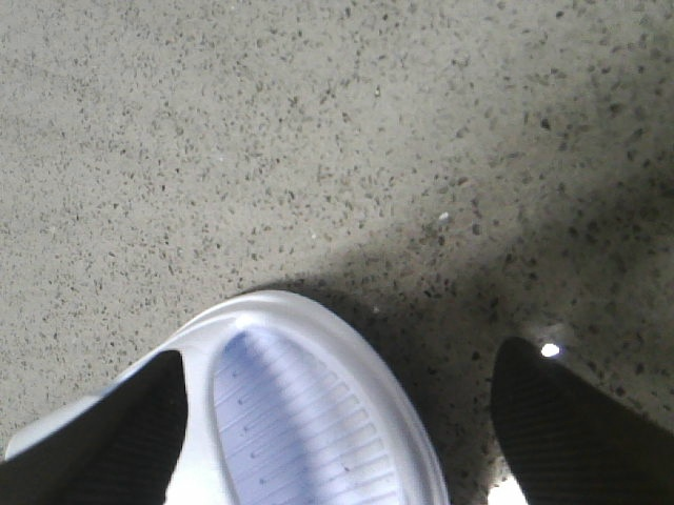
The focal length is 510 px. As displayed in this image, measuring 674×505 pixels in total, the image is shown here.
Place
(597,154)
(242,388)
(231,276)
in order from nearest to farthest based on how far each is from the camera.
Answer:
(597,154) → (242,388) → (231,276)

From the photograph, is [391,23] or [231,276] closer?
[391,23]

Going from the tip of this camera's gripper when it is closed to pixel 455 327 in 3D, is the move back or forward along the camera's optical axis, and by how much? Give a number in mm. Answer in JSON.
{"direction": "forward", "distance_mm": 31}

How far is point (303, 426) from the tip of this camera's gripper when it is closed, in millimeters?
46

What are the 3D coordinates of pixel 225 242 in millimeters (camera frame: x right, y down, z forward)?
(-44, 0, 198)

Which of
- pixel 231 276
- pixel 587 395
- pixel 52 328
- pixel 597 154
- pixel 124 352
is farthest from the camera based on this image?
pixel 52 328

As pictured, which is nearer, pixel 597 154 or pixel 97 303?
pixel 597 154

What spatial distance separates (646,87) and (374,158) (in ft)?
0.249

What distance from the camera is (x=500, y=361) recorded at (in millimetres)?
111

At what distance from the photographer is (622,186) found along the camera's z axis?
129 millimetres

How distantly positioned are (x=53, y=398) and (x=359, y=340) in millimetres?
186

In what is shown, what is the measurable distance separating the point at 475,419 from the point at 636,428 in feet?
0.227

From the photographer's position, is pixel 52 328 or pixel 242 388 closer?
pixel 242 388

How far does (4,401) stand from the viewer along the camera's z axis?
0.269m

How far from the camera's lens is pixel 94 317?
0.775 feet

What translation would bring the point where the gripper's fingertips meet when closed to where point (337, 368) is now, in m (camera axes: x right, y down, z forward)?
(-0.002, 0.002, 0.020)

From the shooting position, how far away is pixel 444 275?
0.495ft

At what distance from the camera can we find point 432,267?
0.153 m

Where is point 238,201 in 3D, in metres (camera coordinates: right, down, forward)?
(-0.039, -0.015, 0.196)

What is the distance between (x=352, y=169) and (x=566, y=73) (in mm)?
68

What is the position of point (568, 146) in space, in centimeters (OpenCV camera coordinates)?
(6.0, -2.5, 13.7)

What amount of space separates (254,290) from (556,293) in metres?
0.103

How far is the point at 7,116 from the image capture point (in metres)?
0.291

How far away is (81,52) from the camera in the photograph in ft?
0.849

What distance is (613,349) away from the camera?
12.7 centimetres

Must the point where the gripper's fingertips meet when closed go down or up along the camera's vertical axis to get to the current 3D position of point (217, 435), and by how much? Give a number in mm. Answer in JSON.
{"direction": "down", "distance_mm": 21}

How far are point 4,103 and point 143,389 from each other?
27.4 cm
